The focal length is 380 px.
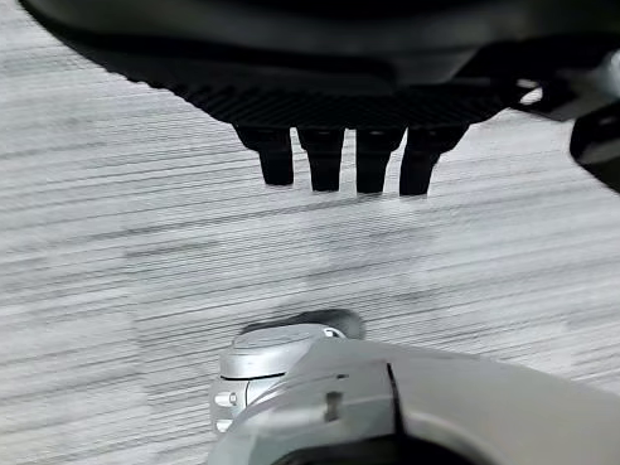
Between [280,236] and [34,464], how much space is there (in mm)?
466

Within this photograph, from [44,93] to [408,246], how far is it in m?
0.61

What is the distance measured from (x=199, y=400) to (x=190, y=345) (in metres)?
0.08

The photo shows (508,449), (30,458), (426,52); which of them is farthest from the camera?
(30,458)

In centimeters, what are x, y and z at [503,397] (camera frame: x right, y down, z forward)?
(8.5, 7.2, 16.0)

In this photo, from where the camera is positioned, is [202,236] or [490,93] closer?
[490,93]

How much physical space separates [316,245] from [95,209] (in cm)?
33.4

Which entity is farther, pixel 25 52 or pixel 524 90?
pixel 25 52

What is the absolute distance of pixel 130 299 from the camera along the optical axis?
59.5 centimetres

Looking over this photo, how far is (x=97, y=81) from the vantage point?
0.62m

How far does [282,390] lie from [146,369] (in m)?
0.46

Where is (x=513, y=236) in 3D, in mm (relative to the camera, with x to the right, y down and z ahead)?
(346, 6, 613)

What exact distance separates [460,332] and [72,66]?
0.74 metres

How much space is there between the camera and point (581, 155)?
0.11m

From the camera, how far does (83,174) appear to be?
609mm

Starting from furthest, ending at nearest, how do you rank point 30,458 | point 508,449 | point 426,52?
point 30,458
point 508,449
point 426,52

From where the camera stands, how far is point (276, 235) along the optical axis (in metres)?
0.60

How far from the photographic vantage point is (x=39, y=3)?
0.05m

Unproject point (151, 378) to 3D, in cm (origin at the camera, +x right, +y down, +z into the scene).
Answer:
(-22.7, 21.3, 58.8)

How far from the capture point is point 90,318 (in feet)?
1.95

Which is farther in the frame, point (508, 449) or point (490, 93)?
point (508, 449)

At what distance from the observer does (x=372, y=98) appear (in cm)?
6.2

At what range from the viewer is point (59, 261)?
0.60 metres
